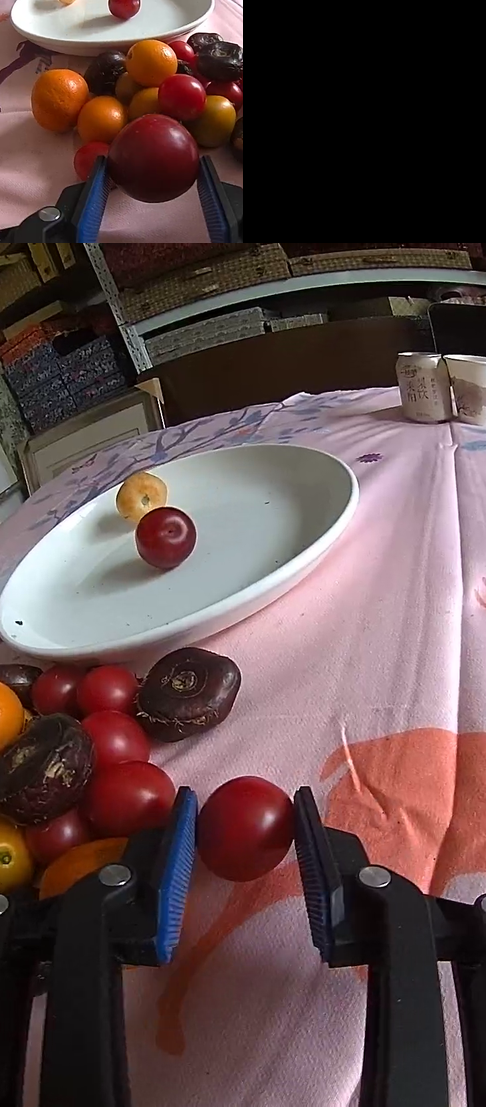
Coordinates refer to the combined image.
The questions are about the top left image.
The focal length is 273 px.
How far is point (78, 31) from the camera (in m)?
0.306
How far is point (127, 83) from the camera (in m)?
0.213
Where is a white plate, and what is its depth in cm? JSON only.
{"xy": [178, 13], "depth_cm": 34.5}
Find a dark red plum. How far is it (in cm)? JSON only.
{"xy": [154, 157], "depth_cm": 10.4}
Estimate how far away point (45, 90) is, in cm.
18.0
